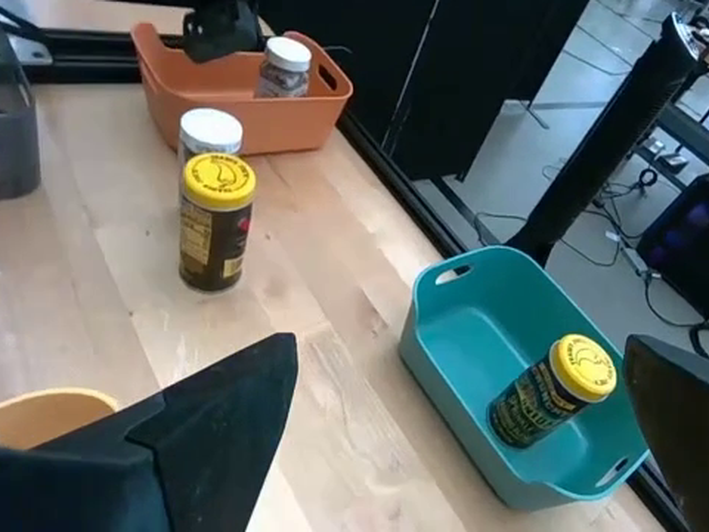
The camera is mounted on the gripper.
Measured against the yellow-lidded spice jar at column 567, row 382 and the teal bin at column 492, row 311, the gripper tips sit closer to the yellow-lidded spice jar.
